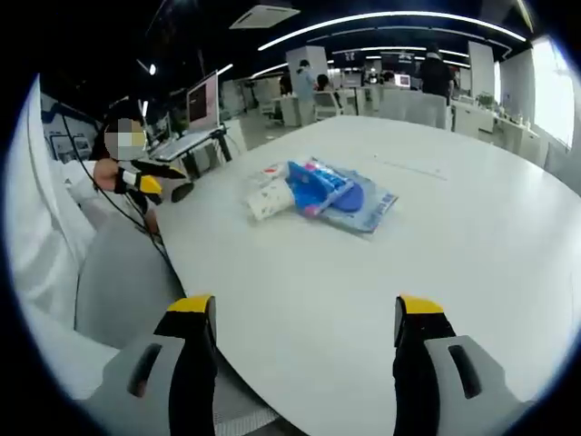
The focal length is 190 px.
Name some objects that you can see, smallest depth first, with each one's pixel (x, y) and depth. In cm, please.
1. white paper cup: [277, 196]; 36.2 cm
2. blue plastic package: [314, 185]; 37.4 cm
3. computer monitor: [202, 99]; 65.0 cm
4. laptop: [202, 100]; 65.3 cm
5. gray chair: [412, 106]; 94.4 cm
6. computer monitor: [403, 81]; 238.8 cm
7. gray chair: [326, 104]; 259.2 cm
8. computer monitor: [349, 79]; 286.6 cm

